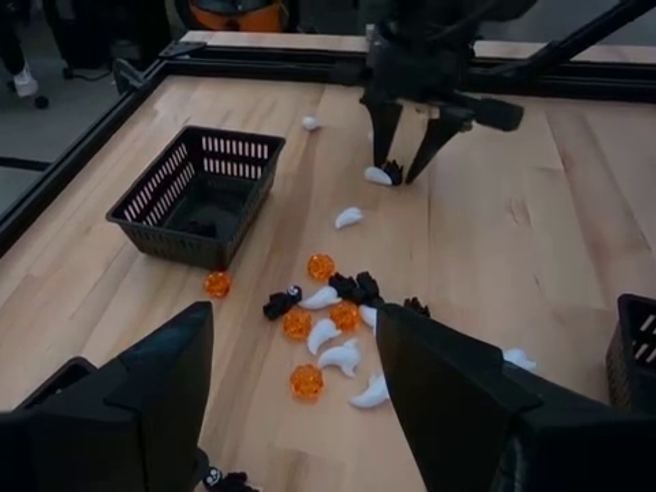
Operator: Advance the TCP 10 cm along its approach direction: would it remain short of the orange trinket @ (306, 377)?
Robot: Yes
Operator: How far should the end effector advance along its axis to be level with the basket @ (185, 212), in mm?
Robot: 340 mm
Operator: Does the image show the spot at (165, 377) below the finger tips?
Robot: Yes
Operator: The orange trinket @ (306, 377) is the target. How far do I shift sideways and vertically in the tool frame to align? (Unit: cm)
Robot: Right 1.8 cm; down 13.4 cm
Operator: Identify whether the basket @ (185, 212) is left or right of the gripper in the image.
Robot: Left
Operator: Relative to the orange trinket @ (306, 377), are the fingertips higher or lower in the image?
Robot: Higher
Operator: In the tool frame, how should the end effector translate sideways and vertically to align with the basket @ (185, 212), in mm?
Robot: Left 93 mm; down 62 mm
